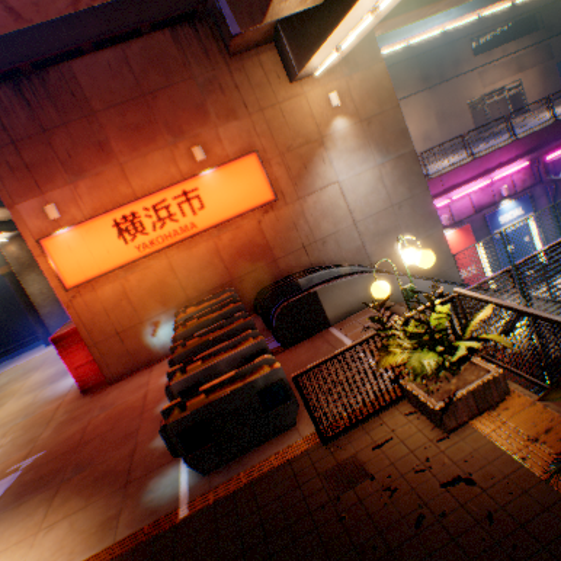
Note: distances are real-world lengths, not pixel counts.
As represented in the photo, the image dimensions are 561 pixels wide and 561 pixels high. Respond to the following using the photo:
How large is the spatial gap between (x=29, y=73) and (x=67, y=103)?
164cm

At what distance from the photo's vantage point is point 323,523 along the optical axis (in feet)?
17.8

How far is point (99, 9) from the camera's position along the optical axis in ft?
44.1

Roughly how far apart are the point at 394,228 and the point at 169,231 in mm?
7482

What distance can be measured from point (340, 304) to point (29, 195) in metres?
9.30

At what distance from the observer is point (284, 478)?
6547mm

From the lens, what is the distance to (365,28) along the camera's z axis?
36.2 ft

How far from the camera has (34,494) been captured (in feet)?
32.0

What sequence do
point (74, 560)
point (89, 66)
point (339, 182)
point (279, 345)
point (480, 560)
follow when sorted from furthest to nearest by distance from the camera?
1. point (339, 182)
2. point (89, 66)
3. point (279, 345)
4. point (74, 560)
5. point (480, 560)

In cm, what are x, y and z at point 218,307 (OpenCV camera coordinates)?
(-162, 73, 1291)

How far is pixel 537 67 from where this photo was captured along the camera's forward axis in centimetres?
4280

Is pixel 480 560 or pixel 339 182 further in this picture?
pixel 339 182

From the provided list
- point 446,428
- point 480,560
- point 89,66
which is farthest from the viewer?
point 89,66

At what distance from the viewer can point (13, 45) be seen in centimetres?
1323

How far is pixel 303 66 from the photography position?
506 inches

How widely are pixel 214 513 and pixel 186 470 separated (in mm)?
1569

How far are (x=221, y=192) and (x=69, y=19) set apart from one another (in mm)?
6144

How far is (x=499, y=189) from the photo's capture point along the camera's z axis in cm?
2110

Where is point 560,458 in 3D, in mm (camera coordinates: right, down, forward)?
(2075, 1317, 3273)

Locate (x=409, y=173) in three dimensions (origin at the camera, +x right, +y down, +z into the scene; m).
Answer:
(4.52, -3.71, 15.73)

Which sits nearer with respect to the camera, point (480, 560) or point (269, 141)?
point (480, 560)

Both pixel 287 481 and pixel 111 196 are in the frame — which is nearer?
pixel 287 481

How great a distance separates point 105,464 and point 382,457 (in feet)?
20.0
